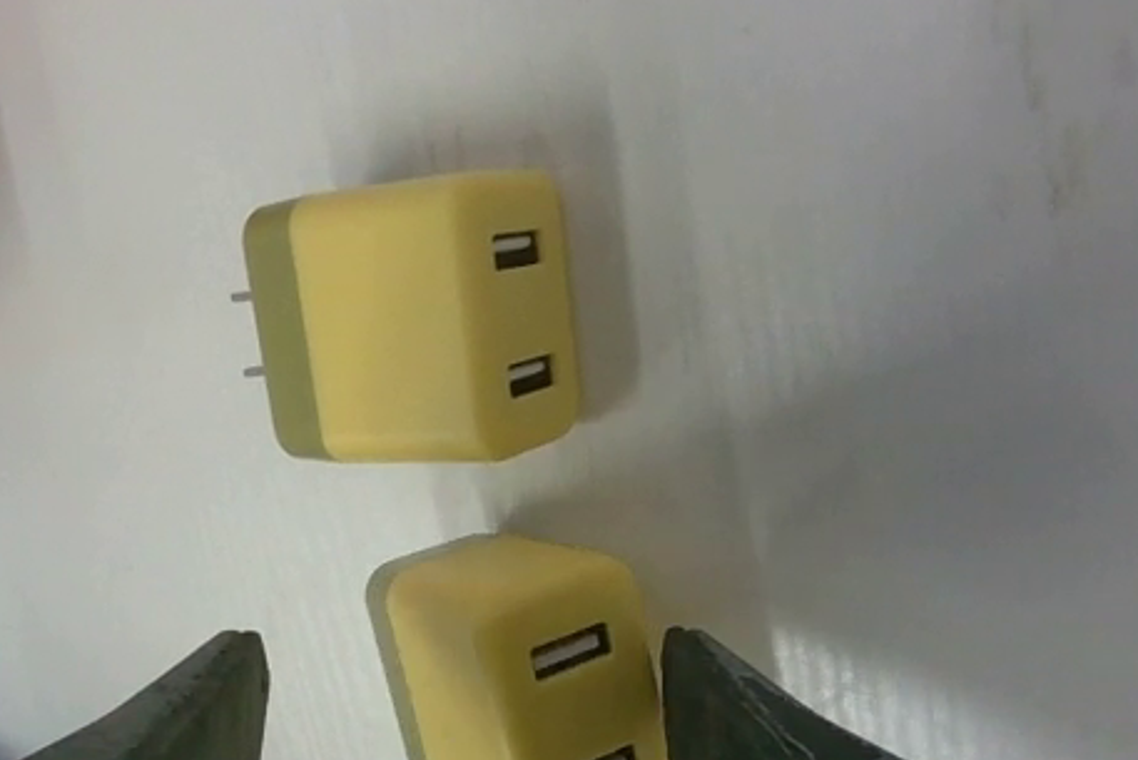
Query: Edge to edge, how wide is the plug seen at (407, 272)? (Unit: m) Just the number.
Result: 0.048
